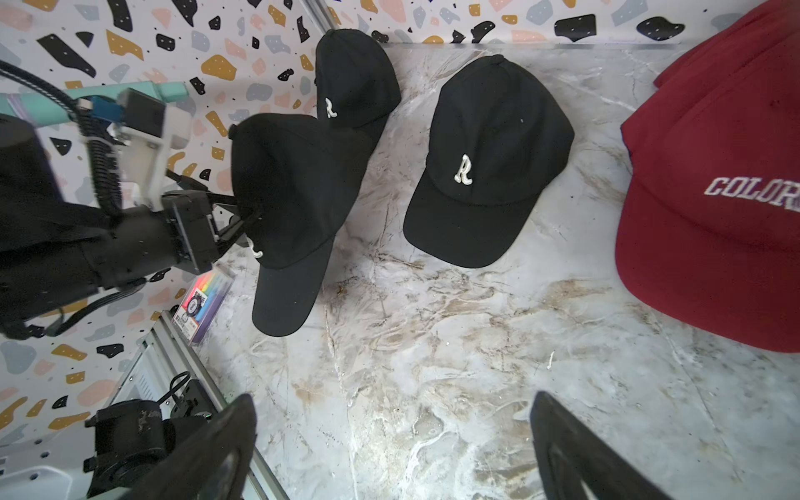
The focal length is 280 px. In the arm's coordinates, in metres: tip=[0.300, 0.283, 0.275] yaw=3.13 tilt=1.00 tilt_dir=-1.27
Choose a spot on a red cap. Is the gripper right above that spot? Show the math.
Red cap: pixel (709, 224)
Going straight down, the gripper lands at: (498, 401)
Offset right in the image ≈ 0.203 m
Offset up in the image ≈ 0.132 m
Image right, in the arm's axes = (cos(yaw), sin(yaw)) = (cos(3.13), sin(3.13)) = (-1.000, 0.012)
Image up, in the arm's axes = (-sin(yaw), cos(yaw)) = (-0.012, -1.000)
Move = offset right · image right + offset up · image up = 0.203 · (-1.000, 0.012) + 0.132 · (-0.012, -1.000) = (-0.205, -0.130) m
Goal = tip + move = (0.300, 0.283) + (-0.205, -0.130) = (0.095, 0.153) m
Length of the move = √((-0.205)² + (-0.130)²) = 0.243 m
Lined up (within 0.02 m)? 0.243 ≥ 0.02, so no
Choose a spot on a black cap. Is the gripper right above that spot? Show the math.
Black cap: pixel (501, 129)
Going straight down, the gripper lands at: (498, 401)
Offset right in the image ≈ 0.057 m
Offset up in the image ≈ 0.291 m
Image right, in the arm's axes = (cos(yaw), sin(yaw)) = (cos(3.13), sin(3.13)) = (-1.000, 0.012)
Image up, in the arm's axes = (-sin(yaw), cos(yaw)) = (-0.012, -1.000)
Move = offset right · image right + offset up · image up = 0.057 · (-1.000, 0.012) + 0.291 · (-0.012, -1.000) = (-0.060, -0.290) m
Goal = tip + move = (0.300, 0.283) + (-0.060, -0.290) = (0.240, -0.007) m
Length of the move = √((-0.060)² + (-0.290)²) = 0.296 m
Lined up (within 0.02 m)? 0.296 ≥ 0.02, so no
